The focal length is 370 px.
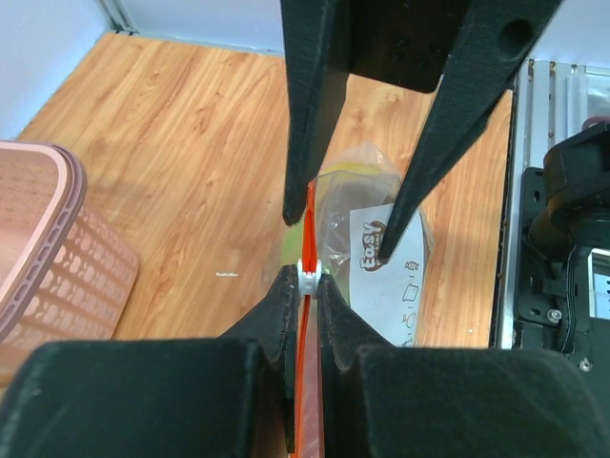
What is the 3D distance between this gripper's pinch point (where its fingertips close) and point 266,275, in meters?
0.288

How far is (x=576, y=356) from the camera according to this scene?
1.188 feet

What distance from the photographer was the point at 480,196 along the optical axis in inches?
18.22

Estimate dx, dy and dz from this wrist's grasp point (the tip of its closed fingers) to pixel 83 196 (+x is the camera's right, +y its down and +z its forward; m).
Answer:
(-0.182, -0.048, 0.147)

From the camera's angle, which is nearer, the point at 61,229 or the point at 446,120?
the point at 446,120

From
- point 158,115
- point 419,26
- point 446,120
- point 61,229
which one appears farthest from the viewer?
point 158,115

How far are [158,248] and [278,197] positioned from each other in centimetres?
16.3

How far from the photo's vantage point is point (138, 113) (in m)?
0.576

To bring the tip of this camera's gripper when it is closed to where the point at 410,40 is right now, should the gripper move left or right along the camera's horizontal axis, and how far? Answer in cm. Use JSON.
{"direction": "right", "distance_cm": 3.9}

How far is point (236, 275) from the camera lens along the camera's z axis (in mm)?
437

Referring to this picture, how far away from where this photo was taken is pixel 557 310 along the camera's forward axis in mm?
377

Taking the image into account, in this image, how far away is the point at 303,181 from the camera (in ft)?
0.446

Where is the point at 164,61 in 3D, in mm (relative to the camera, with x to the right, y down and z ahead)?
(-250, -291, 630)

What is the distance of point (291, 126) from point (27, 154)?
12.48 inches

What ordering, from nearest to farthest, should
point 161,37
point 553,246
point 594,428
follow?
point 594,428 < point 553,246 < point 161,37

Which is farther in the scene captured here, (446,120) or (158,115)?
(158,115)

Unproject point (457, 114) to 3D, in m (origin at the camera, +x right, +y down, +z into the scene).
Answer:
(0.043, -0.035, 0.109)

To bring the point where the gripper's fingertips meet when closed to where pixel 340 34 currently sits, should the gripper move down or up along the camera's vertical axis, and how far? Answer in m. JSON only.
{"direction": "up", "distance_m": 0.085}

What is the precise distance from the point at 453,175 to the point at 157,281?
0.391 meters

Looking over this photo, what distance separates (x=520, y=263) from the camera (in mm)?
408

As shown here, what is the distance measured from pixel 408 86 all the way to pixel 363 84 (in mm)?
438

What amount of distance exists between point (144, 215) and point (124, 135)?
15.6 centimetres

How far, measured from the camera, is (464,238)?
438 mm

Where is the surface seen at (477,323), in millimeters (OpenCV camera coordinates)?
(177, 97, 391)

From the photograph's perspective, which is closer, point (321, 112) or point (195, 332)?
point (321, 112)

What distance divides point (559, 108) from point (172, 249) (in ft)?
1.838

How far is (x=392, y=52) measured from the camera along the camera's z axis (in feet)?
0.492
